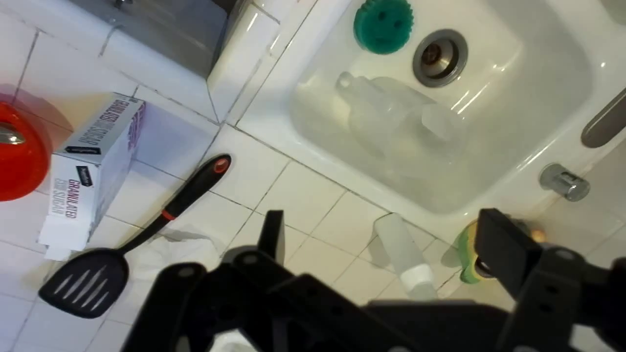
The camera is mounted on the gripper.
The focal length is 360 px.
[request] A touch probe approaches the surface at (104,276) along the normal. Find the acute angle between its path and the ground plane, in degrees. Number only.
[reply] 73
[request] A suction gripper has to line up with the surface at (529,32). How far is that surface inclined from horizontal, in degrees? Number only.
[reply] 77
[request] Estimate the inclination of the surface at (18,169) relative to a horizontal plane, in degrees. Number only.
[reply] 53
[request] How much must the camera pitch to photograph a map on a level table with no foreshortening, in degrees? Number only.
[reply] 33
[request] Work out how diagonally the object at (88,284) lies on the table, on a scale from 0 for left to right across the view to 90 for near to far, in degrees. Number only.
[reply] 38
